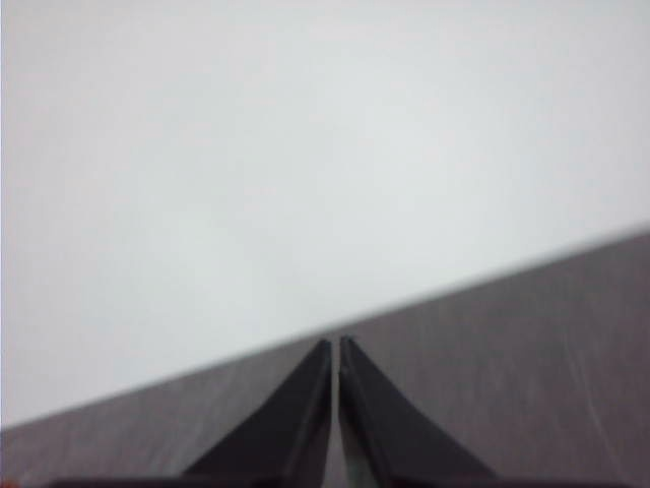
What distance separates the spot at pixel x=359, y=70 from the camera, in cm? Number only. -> 64.0
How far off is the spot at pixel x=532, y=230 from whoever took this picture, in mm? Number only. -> 716
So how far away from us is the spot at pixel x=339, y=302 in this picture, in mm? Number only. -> 768
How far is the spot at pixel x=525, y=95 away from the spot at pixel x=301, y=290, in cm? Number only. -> 44.9
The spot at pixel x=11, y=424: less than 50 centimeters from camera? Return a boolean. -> False
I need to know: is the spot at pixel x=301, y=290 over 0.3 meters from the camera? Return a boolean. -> True
